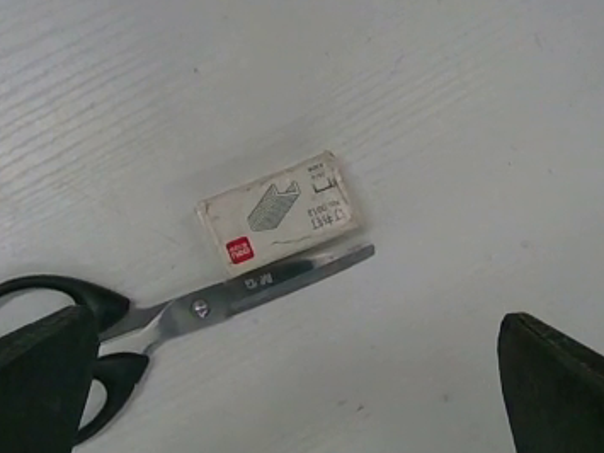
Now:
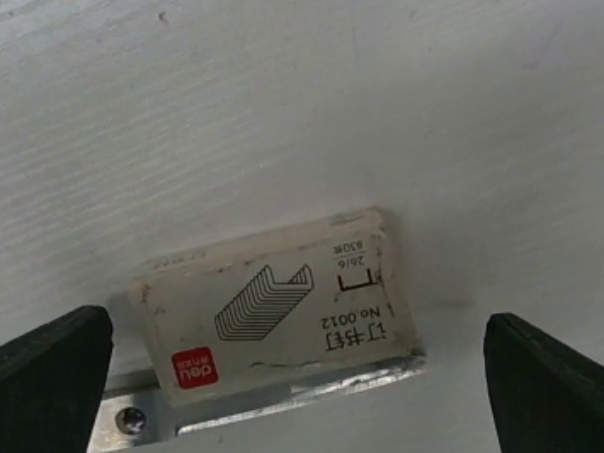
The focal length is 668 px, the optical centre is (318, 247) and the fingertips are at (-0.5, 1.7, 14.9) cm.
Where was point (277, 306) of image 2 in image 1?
[281, 206]
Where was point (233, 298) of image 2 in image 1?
[257, 205]
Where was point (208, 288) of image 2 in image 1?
[242, 201]
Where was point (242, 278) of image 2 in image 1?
[260, 192]
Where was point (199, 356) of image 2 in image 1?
[242, 243]
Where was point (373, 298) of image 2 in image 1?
[334, 195]
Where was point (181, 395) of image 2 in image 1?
[234, 269]
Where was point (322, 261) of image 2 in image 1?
[302, 177]
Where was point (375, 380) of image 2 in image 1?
[346, 263]
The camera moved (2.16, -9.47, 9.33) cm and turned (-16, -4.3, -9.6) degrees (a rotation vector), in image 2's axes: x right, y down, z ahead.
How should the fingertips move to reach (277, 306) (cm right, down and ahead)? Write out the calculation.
Same point in image 1: (281, 206)
Lens distortion: small
Corrected for the turn = (281, 206) rotated by (16, 4.3, 9.6) degrees = (355, 9)
Shift in y = 9 - 306 = -297 px
Pixels from centre = 9 - 247 = -238 px
Depth = (focal length · move down - pixels from centre · move ahead) / shift = (668 · (-9.47) - (-238) · 9.33) / (-297) = (-6325.96 - (-2220.54)) / (-297) = -4105.42 / (-297) = 13.8 cm
Right of the camera = (x - centre x) · depth / focal length = (277 - 318) · 13.8 / 668 = -0.8 cm
Down from the camera = (y - centre y) · depth / focal length = (306 - 247) · 13.8 / 668 = 1.2 cm
Offset = (right, down, depth) - fingertips = (-0.8, 1.2, 13.8) - (-0.5, 1.7, 14.9) = (-0.3, -0.5, -1.1) cm
Would closing now pinch that exact spot? maybe
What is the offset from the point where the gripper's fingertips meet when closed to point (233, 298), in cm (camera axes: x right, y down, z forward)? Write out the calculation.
Same point in image 1: (257, 205)
Lens distortion: small
Corrected for the turn = (257, 205) rotated by (16, 4.3, 9.6) degrees = (330, 4)
Shift in y = 4 - 298 = -294 px
Pixels from centre = 4 - 247 = -243 px
Depth = (focal length · move down - pixels from centre · move ahead) / shift = (668 · (-9.47) - (-243) · 9.33) / (-294) = (-6325.96 - (-2267.19)) / (-294) = -4058.77 / (-294) = 13.8 cm
Right of the camera = (x - centre x) · depth / focal length = (233 - 318) · 13.8 / 668 = -1.8 cm
Down from the camera = (y - centre y) · depth / focal length = (298 - 247) · 13.8 / 668 = 1.1 cm
Offset = (right, down, depth) - fingertips = (-1.8, 1.1, 13.8) - (-0.5, 1.7, 14.9) = (-1.3, -0.6, -1.1) cm
Would closing now pinch that exact spot? maybe
